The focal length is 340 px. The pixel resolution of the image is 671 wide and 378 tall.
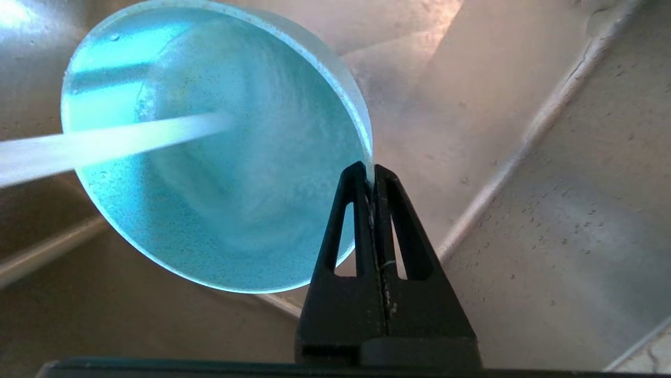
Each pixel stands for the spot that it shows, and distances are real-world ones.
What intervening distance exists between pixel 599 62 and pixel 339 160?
26.0cm

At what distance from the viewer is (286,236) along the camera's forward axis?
0.18m

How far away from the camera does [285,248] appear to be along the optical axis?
7.14 inches

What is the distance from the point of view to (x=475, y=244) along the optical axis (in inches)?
12.84

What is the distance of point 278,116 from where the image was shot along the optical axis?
0.557 ft

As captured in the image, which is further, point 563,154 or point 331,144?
point 563,154

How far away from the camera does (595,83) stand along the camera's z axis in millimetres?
278

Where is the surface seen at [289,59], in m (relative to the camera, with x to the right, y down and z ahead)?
(-0.021, -0.057, 0.147)

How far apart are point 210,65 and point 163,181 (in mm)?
68

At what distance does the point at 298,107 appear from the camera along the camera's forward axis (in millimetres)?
163

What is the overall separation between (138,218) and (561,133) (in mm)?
326

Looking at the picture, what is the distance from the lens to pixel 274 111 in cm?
16.8

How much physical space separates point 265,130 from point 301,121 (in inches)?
0.84

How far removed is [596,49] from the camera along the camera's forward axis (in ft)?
0.92

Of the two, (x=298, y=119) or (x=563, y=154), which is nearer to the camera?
(x=298, y=119)

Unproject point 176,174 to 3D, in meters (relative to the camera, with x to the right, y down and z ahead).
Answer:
(-0.088, -0.008, 0.184)

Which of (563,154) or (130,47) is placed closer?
(130,47)

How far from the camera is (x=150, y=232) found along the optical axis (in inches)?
6.70

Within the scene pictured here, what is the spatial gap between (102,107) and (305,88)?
0.305 feet

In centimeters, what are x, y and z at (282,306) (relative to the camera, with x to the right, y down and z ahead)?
(-6.8, 14.3, 41.3)

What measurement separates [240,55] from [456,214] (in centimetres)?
27.2
